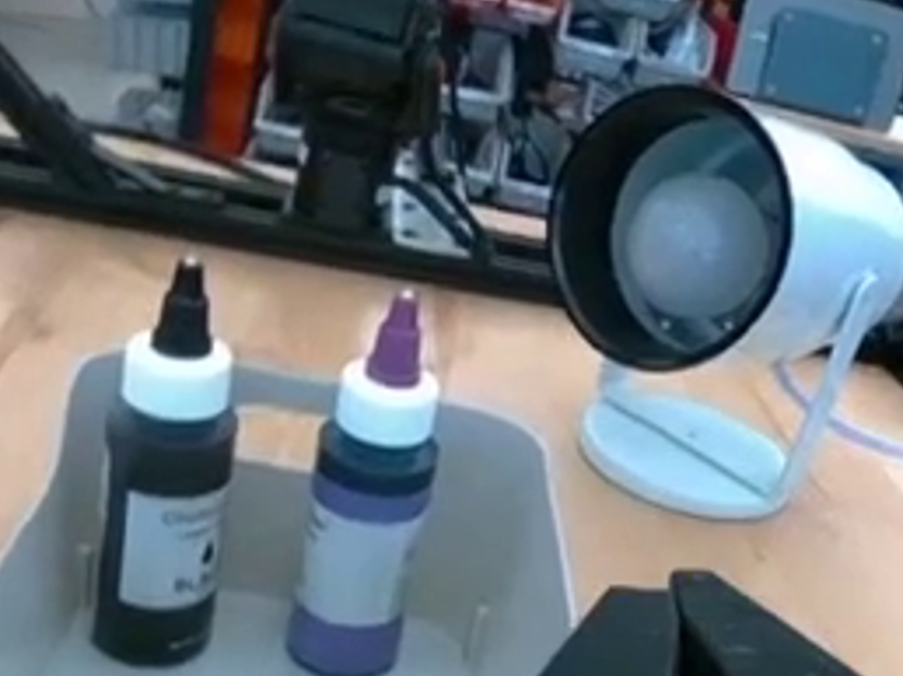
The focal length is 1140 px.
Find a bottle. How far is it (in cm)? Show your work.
Position in the image: (379, 436)
Edges: (317, 476), (427, 494)
Apparent span = sqrt((427 - 317)^2 + (494 - 476)^2) = 111 px
Actual span: about 3.1 cm
Distance = focal length * actual span / apparent span = 1140 * 3.1 / 111 = 31.8 cm
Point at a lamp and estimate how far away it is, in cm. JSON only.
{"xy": [729, 236], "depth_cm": 45.3}
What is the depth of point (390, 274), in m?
0.673
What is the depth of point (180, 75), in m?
2.527
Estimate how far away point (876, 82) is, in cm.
223.5
